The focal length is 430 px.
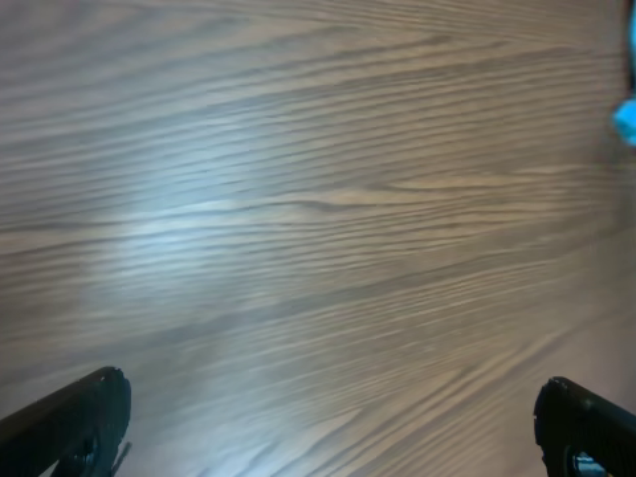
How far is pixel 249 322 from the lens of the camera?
11.12 inches

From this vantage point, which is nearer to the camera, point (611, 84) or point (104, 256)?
point (104, 256)

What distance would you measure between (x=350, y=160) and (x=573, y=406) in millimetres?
253

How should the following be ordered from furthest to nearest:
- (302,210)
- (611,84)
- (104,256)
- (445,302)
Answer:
(611,84), (445,302), (302,210), (104,256)

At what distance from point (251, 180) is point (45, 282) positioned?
0.129m

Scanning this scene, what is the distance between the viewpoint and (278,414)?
0.953 ft

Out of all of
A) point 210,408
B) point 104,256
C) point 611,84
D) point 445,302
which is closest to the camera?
point 104,256

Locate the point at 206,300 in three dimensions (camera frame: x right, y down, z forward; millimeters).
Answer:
(-69, 38, 270)

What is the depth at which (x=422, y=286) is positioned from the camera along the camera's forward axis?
1.128ft

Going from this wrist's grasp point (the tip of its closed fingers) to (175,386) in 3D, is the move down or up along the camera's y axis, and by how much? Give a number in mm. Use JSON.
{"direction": "down", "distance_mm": 55}

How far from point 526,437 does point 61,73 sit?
46.6cm

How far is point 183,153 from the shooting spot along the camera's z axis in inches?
10.43

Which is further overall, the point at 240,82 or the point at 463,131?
the point at 463,131

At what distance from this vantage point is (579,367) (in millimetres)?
433

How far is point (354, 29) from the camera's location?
318mm

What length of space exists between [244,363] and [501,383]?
0.796 feet

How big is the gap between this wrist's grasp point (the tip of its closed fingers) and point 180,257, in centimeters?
19.1

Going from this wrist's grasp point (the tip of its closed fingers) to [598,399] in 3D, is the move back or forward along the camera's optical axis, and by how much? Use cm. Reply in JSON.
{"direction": "back", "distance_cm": 2.0}

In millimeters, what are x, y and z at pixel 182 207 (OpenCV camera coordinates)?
(-82, -19, 264)

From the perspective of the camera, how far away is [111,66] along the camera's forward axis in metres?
0.248

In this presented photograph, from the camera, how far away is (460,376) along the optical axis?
361 millimetres

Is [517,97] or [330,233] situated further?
[517,97]

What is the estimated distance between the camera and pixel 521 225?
0.395m

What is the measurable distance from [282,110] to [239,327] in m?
0.147

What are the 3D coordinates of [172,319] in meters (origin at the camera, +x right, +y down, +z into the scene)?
(-0.087, 0.049, 0.262)

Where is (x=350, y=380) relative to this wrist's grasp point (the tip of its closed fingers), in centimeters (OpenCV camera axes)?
(2.1, 7.0, 21.9)

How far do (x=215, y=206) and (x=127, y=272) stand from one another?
64 mm
